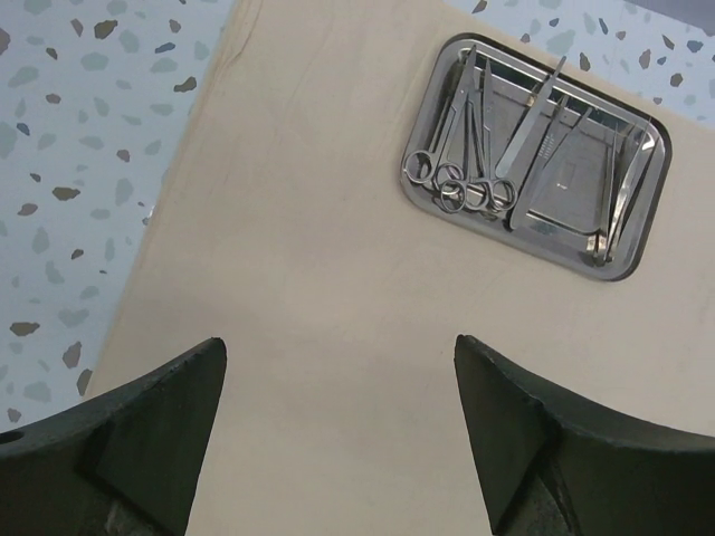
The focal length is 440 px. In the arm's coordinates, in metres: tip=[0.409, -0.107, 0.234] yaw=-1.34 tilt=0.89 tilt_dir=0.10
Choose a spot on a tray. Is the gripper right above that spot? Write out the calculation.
Tray: at (560, 229)
Where the gripper would land: (309, 310)
Offset right in the picture ≈ 0.229 m
Offset up in the picture ≈ 0.074 m
Picture right, in the arm's axes = (cos(yaw), sin(yaw)) = (cos(-1.34), sin(-1.34)) = (0.229, -0.973)
Picture up, in the arm's axes = (-sin(yaw), cos(yaw)) = (0.973, 0.229)
Move = offset right × picture right + offset up × picture up = 0.229 × (0.229, -0.973) + 0.074 × (0.973, 0.229) = (0.124, -0.206) m
Target = tip + move = (0.409, -0.107) + (0.124, -0.206) = (0.533, -0.313) m
Distance to move = √(0.124² + (-0.206)²) = 0.240 m
Lined up (within 0.02 m)? 0.240 ≥ 0.02, so no
